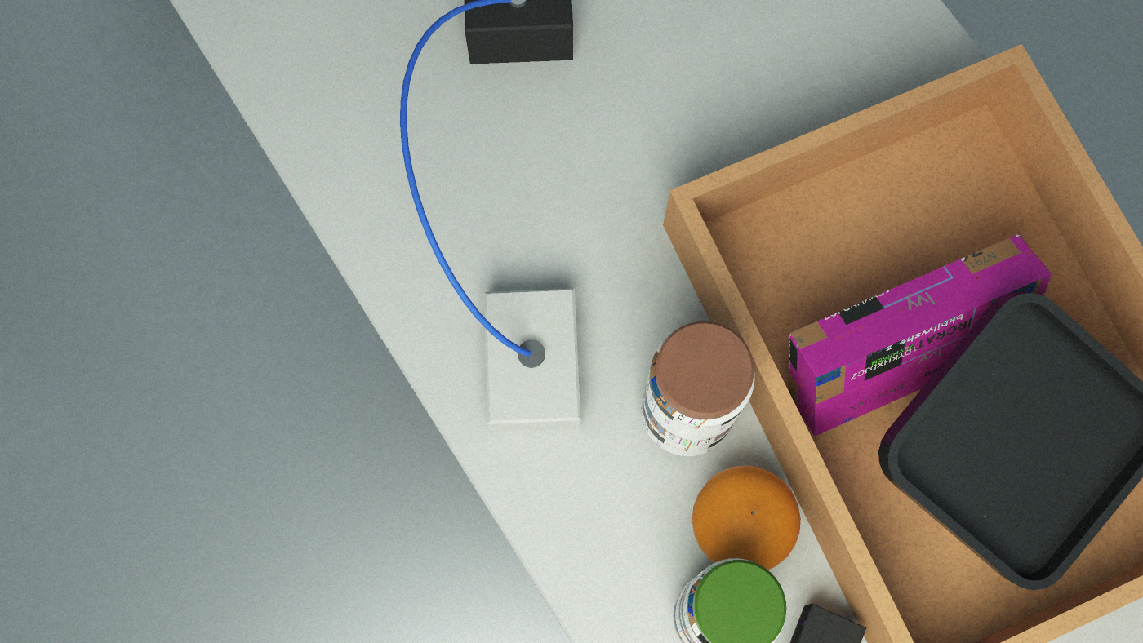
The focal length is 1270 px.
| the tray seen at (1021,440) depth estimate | 89.1 cm |
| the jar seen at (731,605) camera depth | 79.4 cm |
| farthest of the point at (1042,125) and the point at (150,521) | The point at (150,521) |
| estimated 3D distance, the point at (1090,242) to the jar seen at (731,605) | 42.6 cm |
